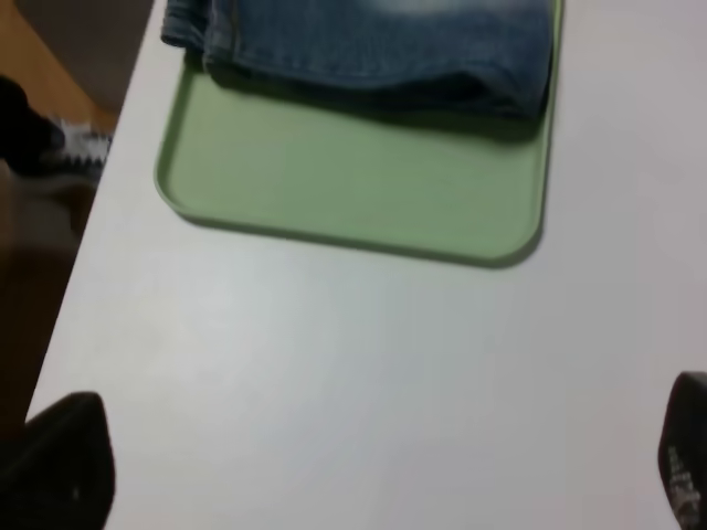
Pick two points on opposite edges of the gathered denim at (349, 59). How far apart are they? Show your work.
Real size: about 22.9 cm
Edges: (203, 59), (550, 59)
Size in pixels = 550 - 203 = 347 px
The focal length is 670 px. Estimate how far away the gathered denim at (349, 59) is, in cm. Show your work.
Distance from the camera = focal length * real size / size in pixels = 670 * 22.9 / 347 = 44.2 cm
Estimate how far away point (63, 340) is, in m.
0.432
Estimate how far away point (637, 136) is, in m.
0.445
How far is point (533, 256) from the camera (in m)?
0.423
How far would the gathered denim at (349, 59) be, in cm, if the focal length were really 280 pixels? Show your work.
Distance from the camera = focal length * real size / size in pixels = 280 * 22.9 / 347 = 18.5 cm
